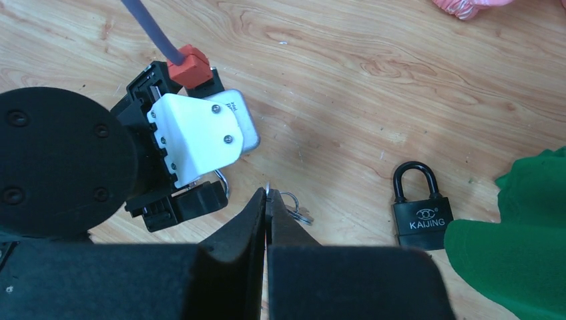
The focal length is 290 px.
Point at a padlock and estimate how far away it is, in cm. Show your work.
Position in the image: (423, 217)
Edges: (392, 205), (449, 205)
Apparent size = 449 - 392 = 57 px
Physical size ≈ 5.2 cm
Depth = focal length * physical size / apparent size = 290 * 5.2 / 57 = 26.5 cm
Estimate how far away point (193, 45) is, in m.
0.380
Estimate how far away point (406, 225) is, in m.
0.278
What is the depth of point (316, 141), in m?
0.331
